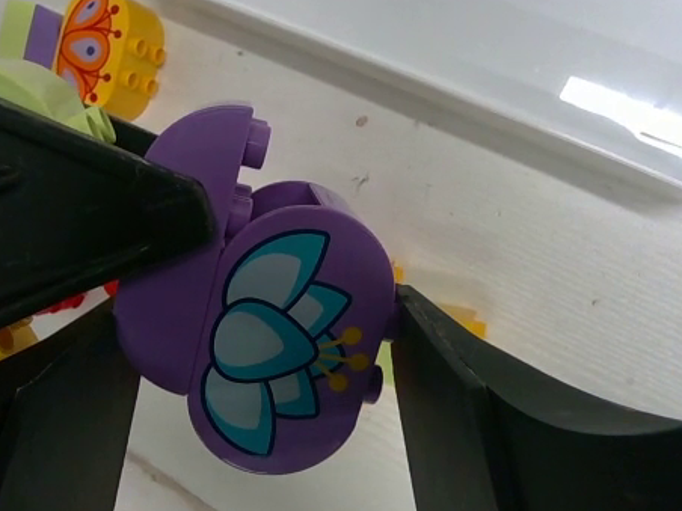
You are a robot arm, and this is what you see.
The camera is separated from the spot at pixel (504, 214) by 26cm.
The purple brick at (269, 339) has a depth from the camera of 13cm.
In the comparison between the spot at pixel (500, 92) and the spot at pixel (447, 374), the closer to the camera is the spot at pixel (447, 374).
Measured in 3D, the distance from the spot at pixel (548, 216) to the purple brick at (269, 339) is 16cm.
